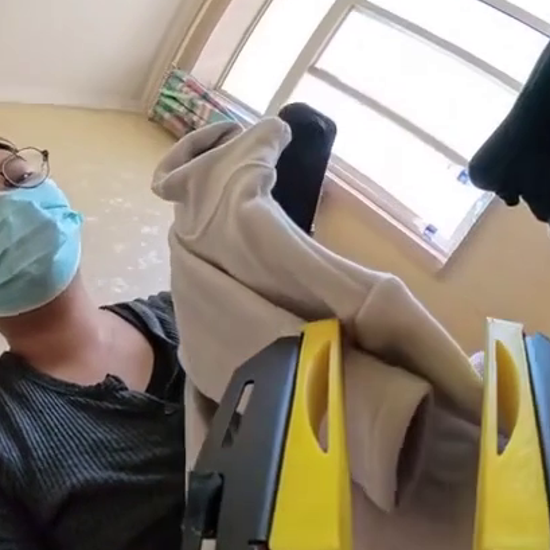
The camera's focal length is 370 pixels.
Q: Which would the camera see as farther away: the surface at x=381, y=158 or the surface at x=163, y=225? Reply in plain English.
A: Farther: the surface at x=381, y=158
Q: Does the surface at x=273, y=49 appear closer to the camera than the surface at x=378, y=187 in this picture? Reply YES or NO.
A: NO
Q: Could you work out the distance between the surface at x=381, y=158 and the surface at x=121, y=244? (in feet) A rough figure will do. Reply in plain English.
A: Around 5ft.
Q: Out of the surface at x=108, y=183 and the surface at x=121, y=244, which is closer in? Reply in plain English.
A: The surface at x=121, y=244 is the nearer one.
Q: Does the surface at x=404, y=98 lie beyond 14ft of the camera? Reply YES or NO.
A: NO
